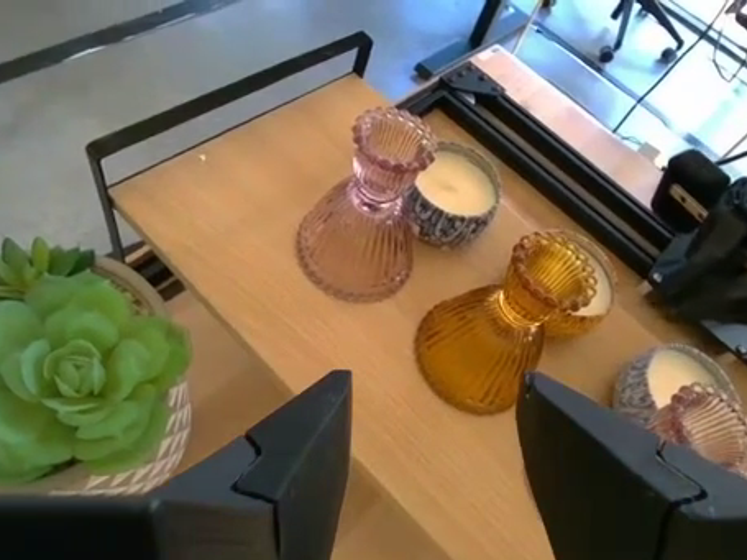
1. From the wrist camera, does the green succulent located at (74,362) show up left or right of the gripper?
left
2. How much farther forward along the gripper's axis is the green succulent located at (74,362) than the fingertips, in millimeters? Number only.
116
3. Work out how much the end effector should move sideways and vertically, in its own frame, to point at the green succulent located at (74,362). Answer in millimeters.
149 to the left / 51 down
